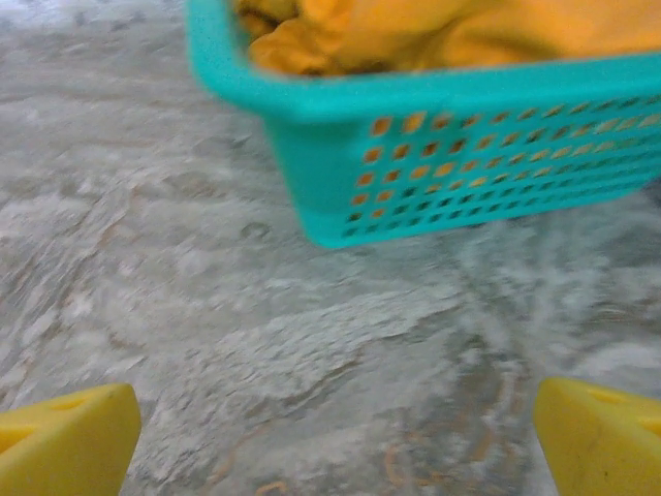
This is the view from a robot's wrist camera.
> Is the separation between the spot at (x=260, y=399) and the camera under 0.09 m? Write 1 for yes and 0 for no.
0
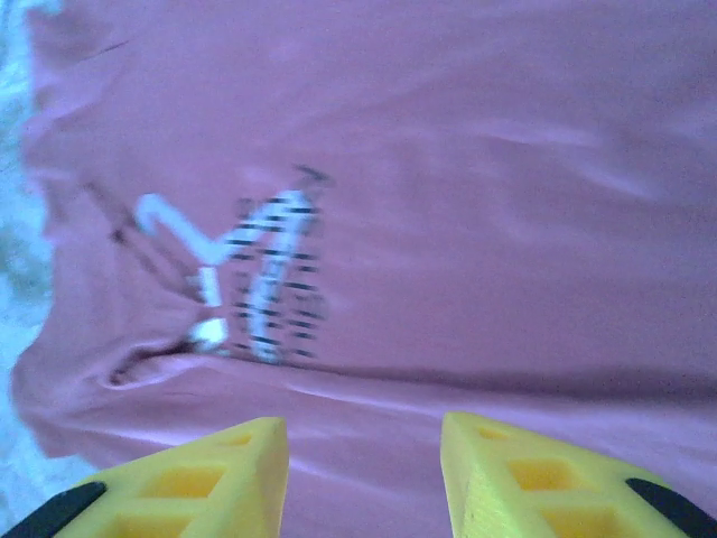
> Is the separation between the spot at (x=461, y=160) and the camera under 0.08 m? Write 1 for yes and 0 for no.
0
